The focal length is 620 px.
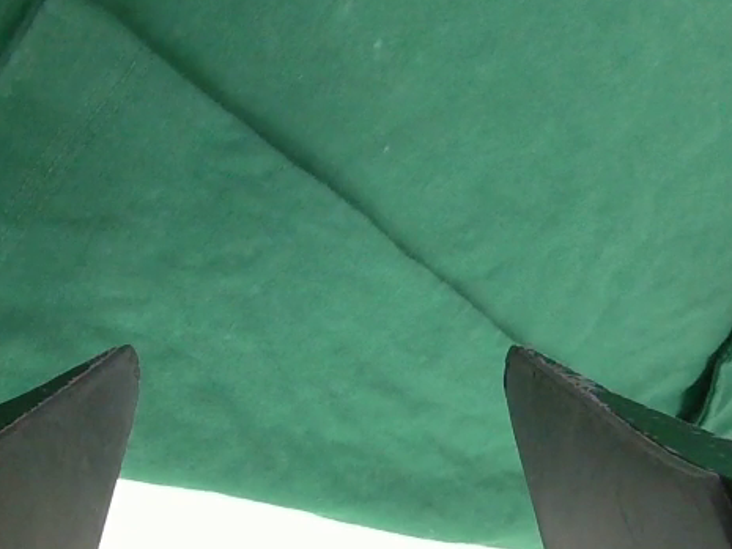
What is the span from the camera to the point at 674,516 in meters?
0.08

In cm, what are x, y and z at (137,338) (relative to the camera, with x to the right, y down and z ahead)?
(-6.9, 2.0, 18.1)

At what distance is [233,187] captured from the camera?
0.17m

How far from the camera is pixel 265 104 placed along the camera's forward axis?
0.17m

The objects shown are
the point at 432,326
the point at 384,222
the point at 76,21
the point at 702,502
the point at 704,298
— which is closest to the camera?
the point at 702,502

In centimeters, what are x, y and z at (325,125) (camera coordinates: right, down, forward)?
(-1.2, -4.3, 18.0)

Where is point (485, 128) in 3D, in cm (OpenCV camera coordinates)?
(3.9, -4.8, 20.9)

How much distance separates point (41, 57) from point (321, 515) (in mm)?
204

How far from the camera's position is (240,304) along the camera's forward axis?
19.3 cm

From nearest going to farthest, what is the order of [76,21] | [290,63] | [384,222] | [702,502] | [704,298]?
[702,502]
[76,21]
[290,63]
[384,222]
[704,298]

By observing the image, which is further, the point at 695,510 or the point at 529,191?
the point at 529,191

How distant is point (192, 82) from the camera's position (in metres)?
0.16

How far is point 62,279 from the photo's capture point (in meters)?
0.16

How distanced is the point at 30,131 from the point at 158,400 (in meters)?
0.09

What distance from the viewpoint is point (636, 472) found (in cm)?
8.8

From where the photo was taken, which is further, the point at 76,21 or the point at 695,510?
the point at 76,21

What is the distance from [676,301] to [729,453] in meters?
0.25

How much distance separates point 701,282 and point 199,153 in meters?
0.27

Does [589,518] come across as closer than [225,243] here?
Yes

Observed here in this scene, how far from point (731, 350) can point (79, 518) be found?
1.198ft

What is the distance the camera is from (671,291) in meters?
0.31

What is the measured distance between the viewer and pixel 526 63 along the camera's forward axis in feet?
0.67

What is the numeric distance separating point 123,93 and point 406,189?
3.66 inches
